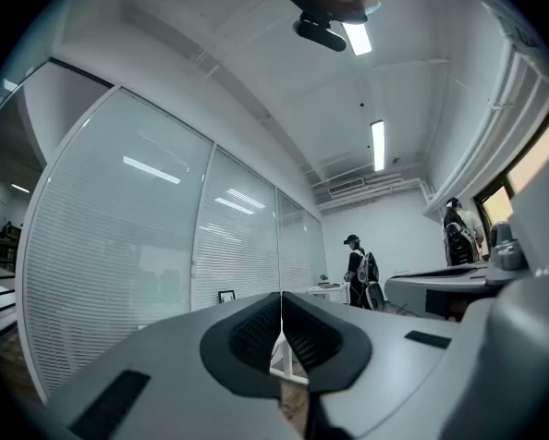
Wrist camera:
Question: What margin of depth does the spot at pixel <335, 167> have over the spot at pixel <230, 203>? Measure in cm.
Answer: Roughly 173cm

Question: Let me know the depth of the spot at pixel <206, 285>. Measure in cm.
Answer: Roughly 97cm

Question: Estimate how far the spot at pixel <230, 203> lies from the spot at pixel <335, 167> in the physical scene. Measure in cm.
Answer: Roughly 283cm

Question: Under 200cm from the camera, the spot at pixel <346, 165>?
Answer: No

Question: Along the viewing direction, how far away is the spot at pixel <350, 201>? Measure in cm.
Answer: Roughly 337cm

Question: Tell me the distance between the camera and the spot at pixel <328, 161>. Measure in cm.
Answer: Roughly 295cm

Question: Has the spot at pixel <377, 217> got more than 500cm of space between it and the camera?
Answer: No

